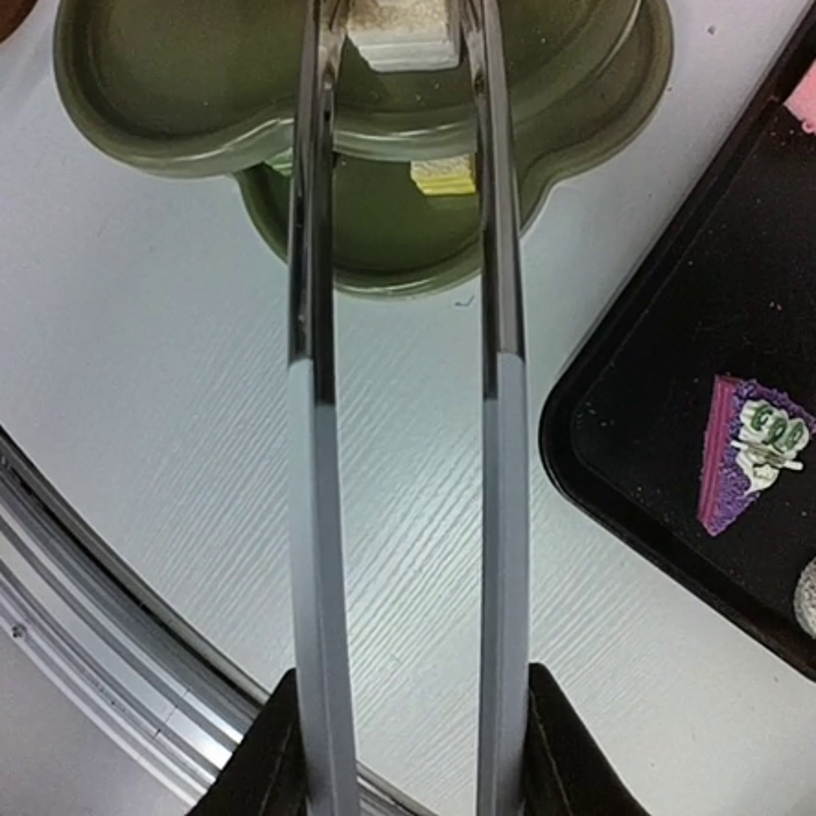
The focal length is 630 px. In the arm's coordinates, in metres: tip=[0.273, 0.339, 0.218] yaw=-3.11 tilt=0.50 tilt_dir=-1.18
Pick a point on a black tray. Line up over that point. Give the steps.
Black tray: pixel (769, 282)
Where the gripper would land: (500, 479)
Gap right in the picture ≈ 0.138 m
Gap up in the picture ≈ 0.097 m
Picture right, in the arm's axes = (cos(yaw), sin(yaw)) = (cos(-3.11), sin(-3.11)) = (-1.000, -0.032)
Picture up, in the arm's axes = (-sin(yaw), cos(yaw)) = (0.032, -1.000)
Move = gap right · picture right + gap up · picture up = 0.138 · (-1.000, -0.032) + 0.097 · (0.032, -1.000) = (-0.135, -0.101) m
New position = tip + move = (0.273, 0.339) + (-0.135, -0.101) = (0.138, 0.238) m
Distance to move = √((-0.135)² + (-0.101)²) = 0.169 m
Lined up before the move (within 0.02 m)? 0.169 ≥ 0.02, so no
